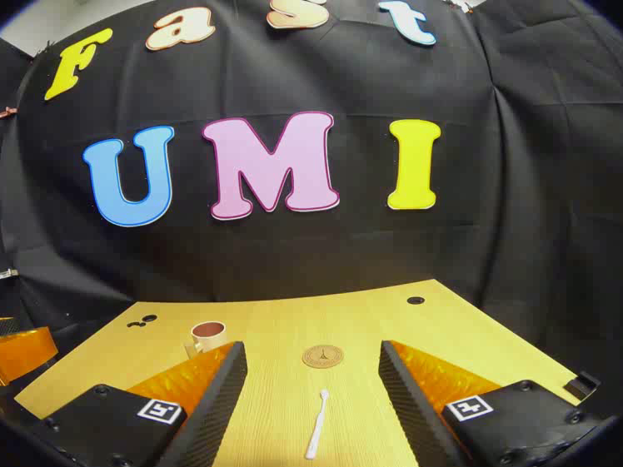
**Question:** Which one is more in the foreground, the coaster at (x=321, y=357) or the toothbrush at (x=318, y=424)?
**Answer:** toothbrush

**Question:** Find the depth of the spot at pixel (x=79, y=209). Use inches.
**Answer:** 24

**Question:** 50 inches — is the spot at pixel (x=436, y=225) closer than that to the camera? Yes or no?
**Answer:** yes

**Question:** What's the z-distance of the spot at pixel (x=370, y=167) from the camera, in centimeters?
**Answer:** 74

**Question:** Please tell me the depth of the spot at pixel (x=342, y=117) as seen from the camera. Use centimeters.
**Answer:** 68

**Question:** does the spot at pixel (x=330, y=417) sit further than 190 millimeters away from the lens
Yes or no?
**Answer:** yes

